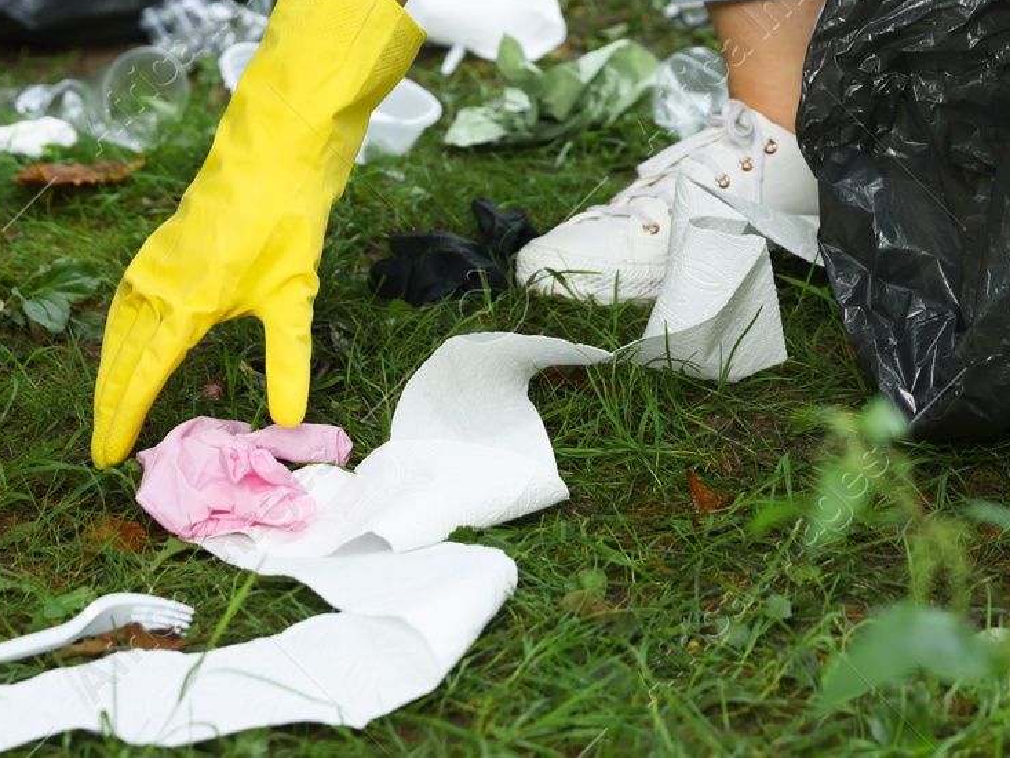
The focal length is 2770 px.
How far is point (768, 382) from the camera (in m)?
1.471
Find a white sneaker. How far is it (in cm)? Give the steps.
Location: (648, 210)
Opposite edges: (522, 287), (794, 137)
Size in pixels = sqrt((794 - 522)^2 + (287 - 137)^2) = 311 px
Physical size ≈ 17.6 cm
Distance = focal length * physical size / size in pixels = 2770 * 17.6 / 311 = 156.8 cm
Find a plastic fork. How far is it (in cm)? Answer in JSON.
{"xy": [42, 640], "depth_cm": 125.0}
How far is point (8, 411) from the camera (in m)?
1.454
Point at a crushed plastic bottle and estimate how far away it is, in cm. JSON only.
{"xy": [99, 99], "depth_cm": 193.5}
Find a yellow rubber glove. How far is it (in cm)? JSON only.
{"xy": [261, 199], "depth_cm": 140.9}
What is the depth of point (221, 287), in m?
1.392
